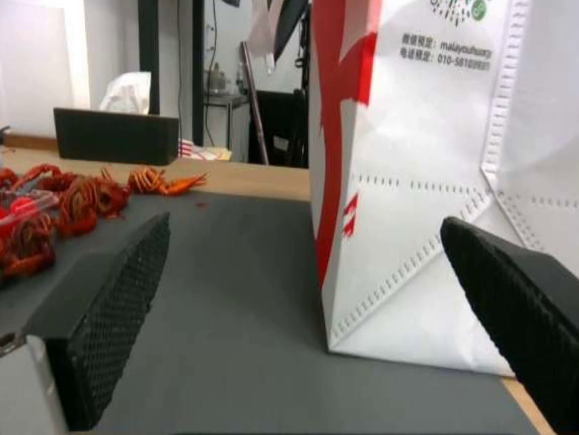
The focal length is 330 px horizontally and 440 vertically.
How far away does the spot at (541,162) sit from the point where this was shot? Tell me briefly.
It's roughly 20.8 cm from the lens.
Can you tell how far the spot at (399,387) is from the camera? Tell me briefly.
Estimated at 21.6 cm.
i need the depth for the spot at (355,305)
Tell me briefly.
22.6 cm or so.
